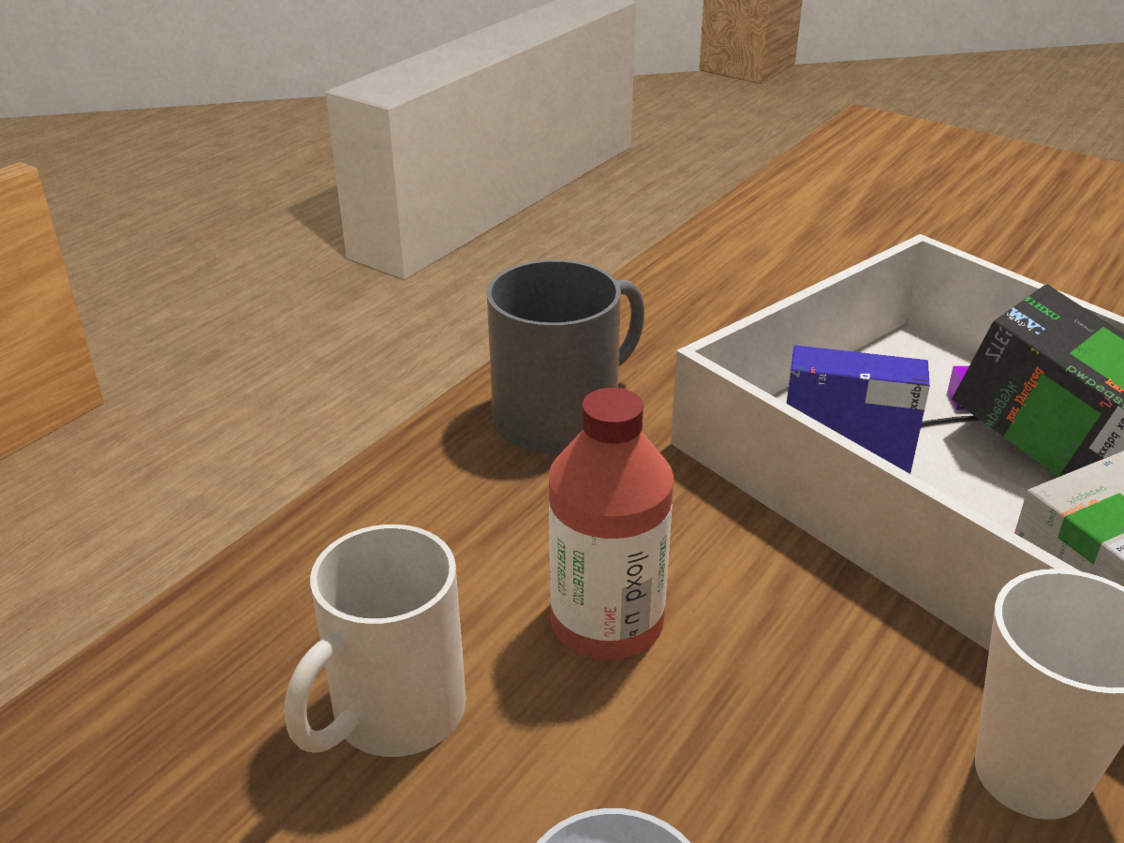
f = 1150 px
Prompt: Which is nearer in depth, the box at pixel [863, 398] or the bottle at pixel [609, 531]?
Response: bottle

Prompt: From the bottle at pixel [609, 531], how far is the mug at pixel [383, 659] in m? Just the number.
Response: 0.13

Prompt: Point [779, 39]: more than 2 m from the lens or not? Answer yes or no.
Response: yes

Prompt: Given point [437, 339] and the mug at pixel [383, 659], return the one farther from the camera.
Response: point [437, 339]

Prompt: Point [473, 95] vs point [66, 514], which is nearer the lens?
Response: point [66, 514]

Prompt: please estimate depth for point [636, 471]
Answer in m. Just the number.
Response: 0.57

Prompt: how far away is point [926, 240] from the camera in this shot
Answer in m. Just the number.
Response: 0.87

